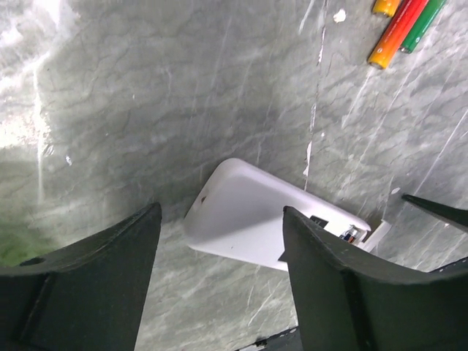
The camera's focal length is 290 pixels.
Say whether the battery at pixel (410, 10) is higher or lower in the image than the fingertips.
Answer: Higher
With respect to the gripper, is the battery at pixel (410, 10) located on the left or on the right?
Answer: Right
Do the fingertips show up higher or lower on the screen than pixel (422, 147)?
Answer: Lower
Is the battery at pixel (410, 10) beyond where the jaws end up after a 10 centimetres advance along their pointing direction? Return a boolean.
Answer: False
